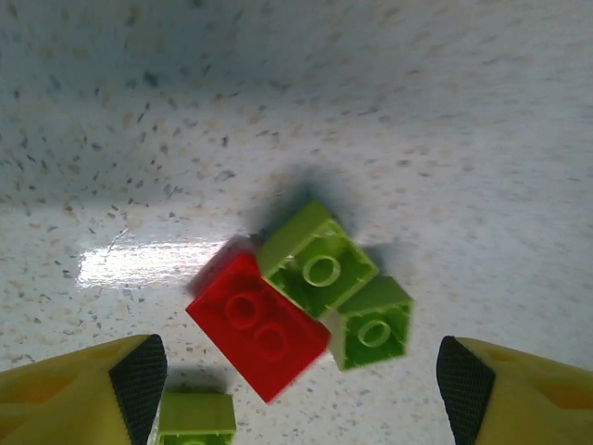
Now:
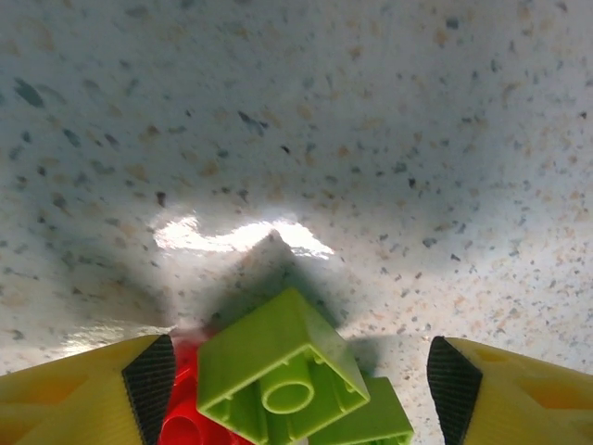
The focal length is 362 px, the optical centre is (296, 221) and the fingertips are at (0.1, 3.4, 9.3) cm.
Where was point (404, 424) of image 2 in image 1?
[405, 296]
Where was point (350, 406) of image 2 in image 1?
[364, 275]
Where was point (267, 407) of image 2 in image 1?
[308, 280]
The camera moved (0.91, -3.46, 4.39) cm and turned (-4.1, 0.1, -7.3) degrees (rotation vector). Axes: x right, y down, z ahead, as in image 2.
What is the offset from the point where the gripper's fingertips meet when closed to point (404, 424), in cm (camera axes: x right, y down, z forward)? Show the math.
Match in image 1: (405, 296)
Lens distortion: small
Without the rotation = (405, 296) rotated by (4.1, -0.1, 7.3) degrees = (394, 282)
Parallax in y = 282 − 424 = -142 px
Pixels from centre = 282 − 221 = 61 px
Depth = (focal length × move down − pixels from centre × move ahead) / parallax = (362 × (-3.46) − 61 × 4.39) / (-142) = (-1252.52 − 267.79) / (-142) = -1520.31 / (-142) = 10.7 cm
Right of the camera = (x − centre x) × depth / focal length = (404 − 296) × 10.7 / 362 = 3.2 cm
Down from the camera = (y − centre y) × depth / focal length = (424 − 221) × 10.7 / 362 = 6.0 cm
Offset = (right, down, depth) − fingertips = (3.2, 6.0, 10.7) − (0.1, 3.4, 9.3) = (3.1, 2.6, 1.4) cm
Would closing now pinch that exact spot? no
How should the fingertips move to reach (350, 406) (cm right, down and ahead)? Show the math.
Match in image 1: (364, 275)
Lens distortion: small
Without the rotation = (364, 275) rotated by (4.1, -0.1, 7.3) degrees = (357, 257)
Parallax in y = 257 − 406 = -149 px
Pixels from centre = 257 − 221 = 36 px
Depth = (focal length × move down − pixels from centre × move ahead) / parallax = (362 × (-3.46) − 36 × 4.39) / (-149) = (-1252.52 − 158.04) / (-149) = -1410.56 / (-149) = 9.5 cm
Right of the camera = (x − centre x) × depth / focal length = (350 − 296) × 9.5 / 362 = 1.4 cm
Down from the camera = (y − centre y) × depth / focal length = (406 − 221) × 9.5 / 362 = 4.9 cm
Offset = (right, down, depth) − fingertips = (1.4, 4.9, 9.5) − (0.1, 3.4, 9.3) = (1.3, 1.5, 0.2) cm
Would closing now pinch that exact spot? maybe
